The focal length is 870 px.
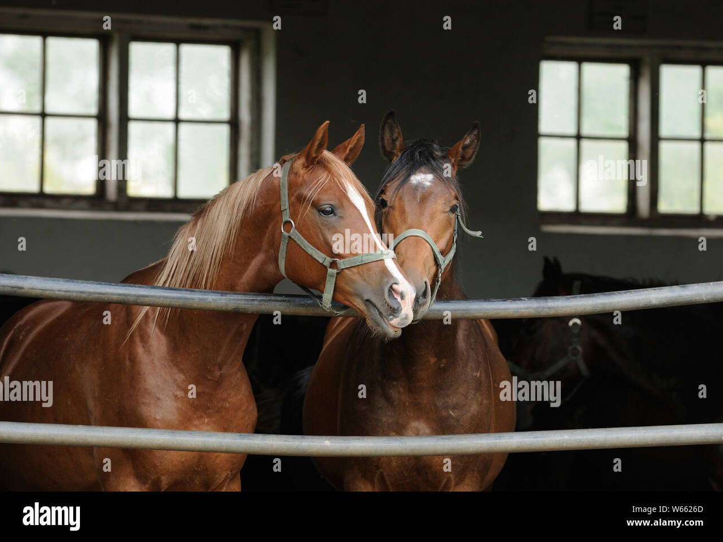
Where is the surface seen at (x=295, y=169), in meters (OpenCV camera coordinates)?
(-0.20, -0.30, 2.58)

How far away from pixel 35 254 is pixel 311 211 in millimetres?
3188

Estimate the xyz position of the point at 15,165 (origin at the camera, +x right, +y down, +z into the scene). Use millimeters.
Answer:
(-2079, -631, 5249)

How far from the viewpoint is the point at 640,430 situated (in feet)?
7.28

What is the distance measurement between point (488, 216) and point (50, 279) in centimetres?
380

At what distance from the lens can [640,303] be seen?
2223 millimetres

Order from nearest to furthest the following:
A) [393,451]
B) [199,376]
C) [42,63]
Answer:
[393,451] → [199,376] → [42,63]

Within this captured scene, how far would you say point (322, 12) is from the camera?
5.29m

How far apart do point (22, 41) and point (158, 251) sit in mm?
1475

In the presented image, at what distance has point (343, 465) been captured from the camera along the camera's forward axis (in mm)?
3096

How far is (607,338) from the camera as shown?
16.1 feet

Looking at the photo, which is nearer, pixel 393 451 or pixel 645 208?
pixel 393 451

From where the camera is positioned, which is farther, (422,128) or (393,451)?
(422,128)

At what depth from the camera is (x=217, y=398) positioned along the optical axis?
2675 millimetres

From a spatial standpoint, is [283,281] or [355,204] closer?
[355,204]

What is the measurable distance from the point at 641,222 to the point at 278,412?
108 inches

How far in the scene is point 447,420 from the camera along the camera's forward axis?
9.47 ft

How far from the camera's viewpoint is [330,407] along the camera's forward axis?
11.4ft

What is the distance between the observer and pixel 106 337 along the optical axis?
280 cm

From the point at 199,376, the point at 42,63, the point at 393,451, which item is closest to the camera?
the point at 393,451

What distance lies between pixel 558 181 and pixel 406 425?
11.2ft

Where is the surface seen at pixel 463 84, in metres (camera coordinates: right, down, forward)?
(0.64, -1.18, 5.50)

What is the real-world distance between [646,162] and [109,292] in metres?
4.53
